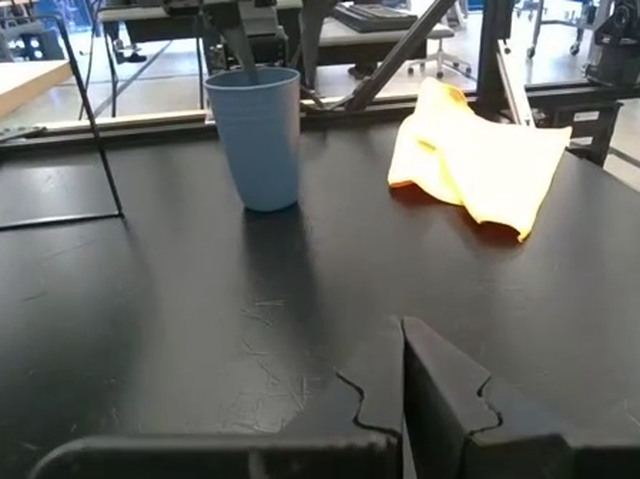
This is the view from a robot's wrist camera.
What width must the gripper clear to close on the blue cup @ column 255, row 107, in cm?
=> My estimate is 7.0 cm.
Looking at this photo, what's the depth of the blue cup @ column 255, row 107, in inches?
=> Roughly 15.4 in from the viewpoint.
